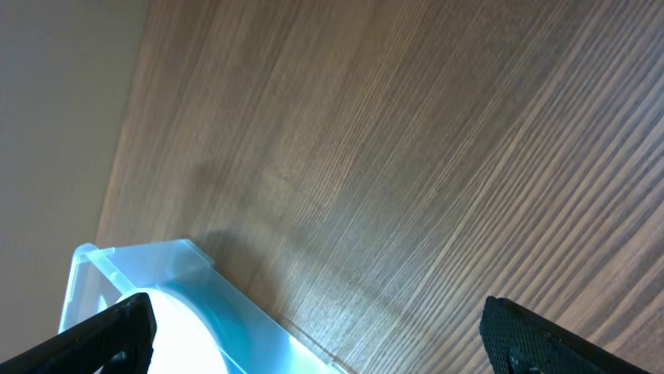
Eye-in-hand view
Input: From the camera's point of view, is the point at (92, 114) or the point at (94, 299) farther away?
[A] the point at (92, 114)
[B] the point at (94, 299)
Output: A
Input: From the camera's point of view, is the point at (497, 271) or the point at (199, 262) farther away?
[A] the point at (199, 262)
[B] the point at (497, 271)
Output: A
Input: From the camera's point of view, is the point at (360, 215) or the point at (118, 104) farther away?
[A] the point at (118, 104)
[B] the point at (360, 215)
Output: A
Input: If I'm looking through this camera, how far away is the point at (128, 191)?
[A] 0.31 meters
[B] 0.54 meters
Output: B
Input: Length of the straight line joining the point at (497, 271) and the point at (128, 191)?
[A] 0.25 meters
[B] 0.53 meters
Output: B
